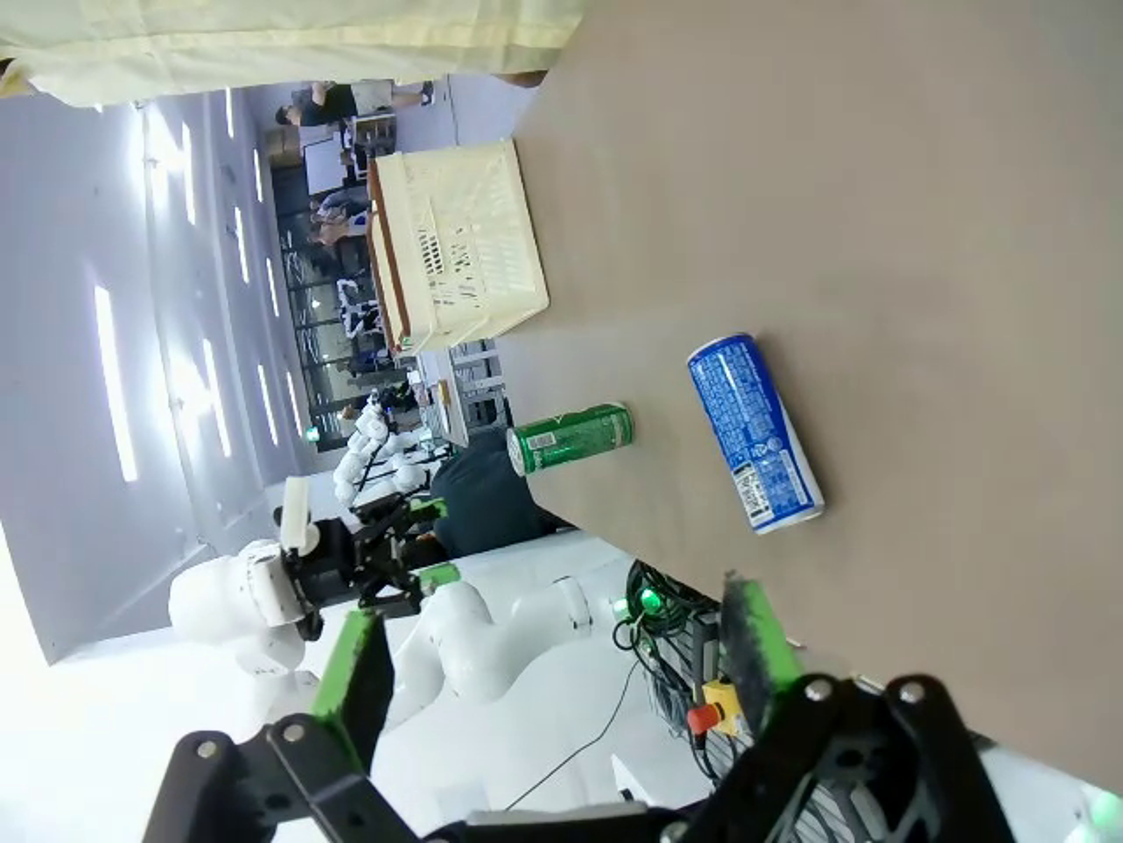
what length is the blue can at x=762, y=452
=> About 13.2 cm
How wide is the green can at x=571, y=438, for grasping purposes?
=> About 4.9 cm
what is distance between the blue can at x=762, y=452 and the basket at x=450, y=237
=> About 56.9 cm
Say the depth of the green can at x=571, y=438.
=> About 68.0 cm
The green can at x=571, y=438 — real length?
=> About 14.0 cm
